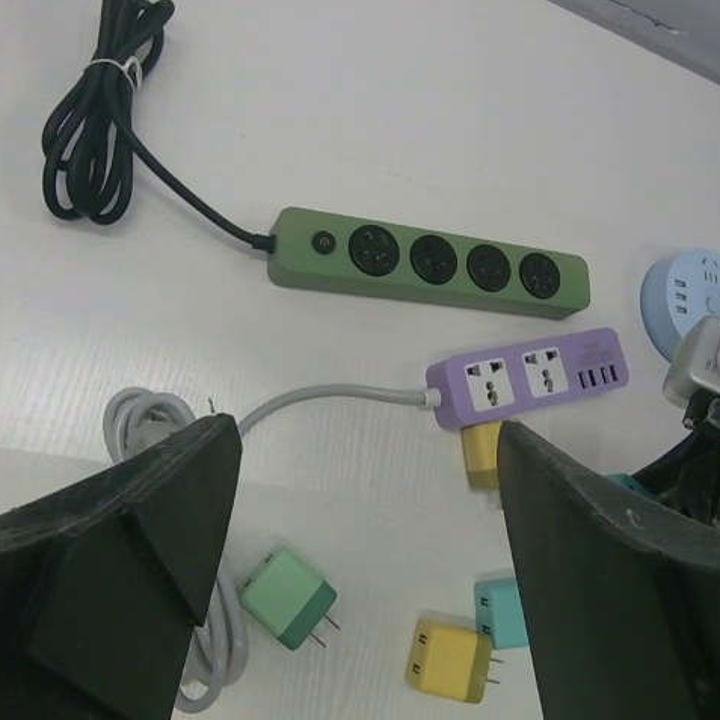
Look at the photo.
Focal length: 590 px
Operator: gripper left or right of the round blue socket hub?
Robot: Left
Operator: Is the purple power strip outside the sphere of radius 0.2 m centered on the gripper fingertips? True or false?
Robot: True
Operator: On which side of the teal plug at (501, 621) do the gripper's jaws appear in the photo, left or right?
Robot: Left
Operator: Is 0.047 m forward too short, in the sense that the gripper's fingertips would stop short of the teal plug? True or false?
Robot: False
